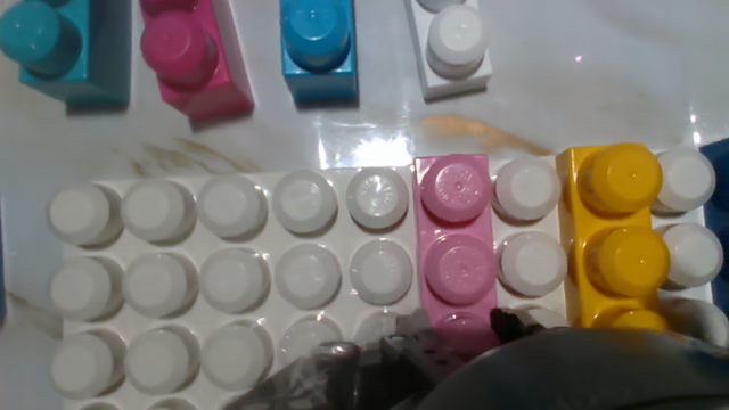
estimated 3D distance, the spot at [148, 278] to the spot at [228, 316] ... 4 centimeters
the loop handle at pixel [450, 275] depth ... not visible
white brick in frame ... yes
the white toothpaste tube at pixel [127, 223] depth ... no white toothpaste tube visible
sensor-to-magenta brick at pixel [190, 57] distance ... 21 centimeters
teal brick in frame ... yes
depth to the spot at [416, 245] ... 23 centimeters
